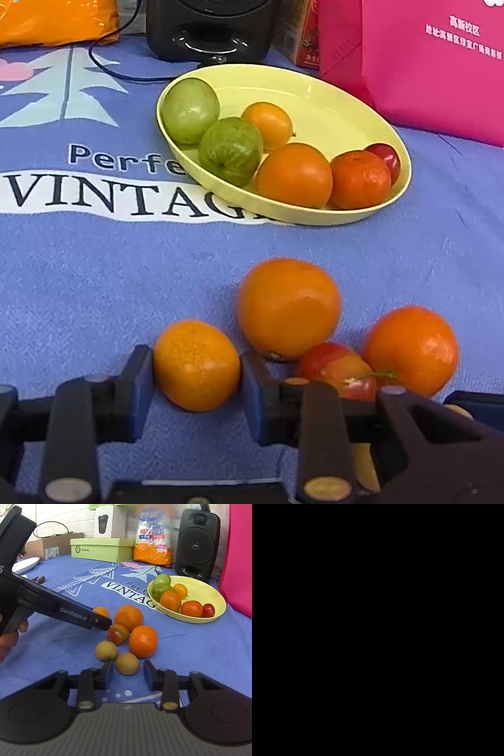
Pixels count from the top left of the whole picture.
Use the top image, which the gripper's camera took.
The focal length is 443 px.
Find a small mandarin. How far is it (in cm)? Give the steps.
Position in the image: (195, 364)
Edge pixels: (197, 320), (197, 412)
Apparent size = 412 - 320 = 92 px
Real size ≈ 3.1 cm
Depth = focal length × real size / apparent size = 443 × 3.1 / 92 = 14.9 cm
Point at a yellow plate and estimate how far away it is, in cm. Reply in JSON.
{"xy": [346, 111], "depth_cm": 34.6}
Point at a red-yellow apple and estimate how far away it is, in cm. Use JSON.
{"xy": [336, 370], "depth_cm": 14.9}
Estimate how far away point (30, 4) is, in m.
0.342
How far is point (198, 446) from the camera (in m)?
0.146
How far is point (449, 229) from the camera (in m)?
0.272
